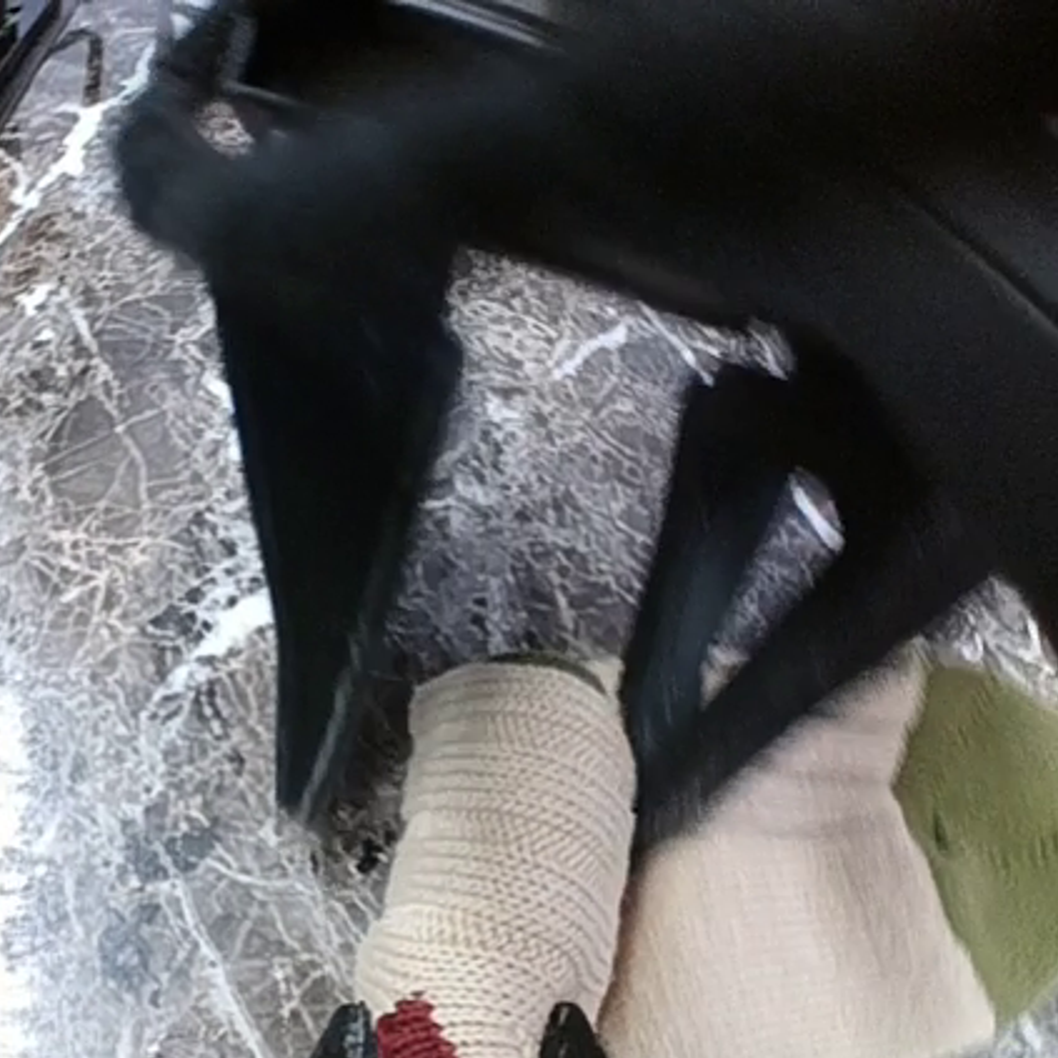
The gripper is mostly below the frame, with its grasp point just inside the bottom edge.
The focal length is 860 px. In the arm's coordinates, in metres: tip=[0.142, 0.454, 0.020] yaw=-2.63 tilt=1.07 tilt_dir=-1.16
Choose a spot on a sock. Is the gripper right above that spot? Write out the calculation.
Sock: pixel (496, 926)
Spot straight below the gripper: (457, 1037)
Error right in the image ≈ 0.001 m
Error up in the image ≈ 0.010 m
Image right, in the arm's axes = (cos(yaw), sin(yaw)) = (cos(-2.63), sin(-2.63)) = (-0.872, -0.490)
Image up, in the arm's axes = (-sin(yaw), cos(yaw)) = (0.490, -0.872)
Move = error right · image right + error up · image up = 0.001 · (-0.872, -0.490) + 0.010 · (0.490, -0.872) = (0.004, -0.009) m
New position = tip + move = (0.142, 0.454) + (0.004, -0.009) = (0.146, 0.445) m
Distance to move = √(0.004² + (-0.009)²) = 0.010 m
Lined up (within 0.02 m)? 0.010 < 0.02, so yes
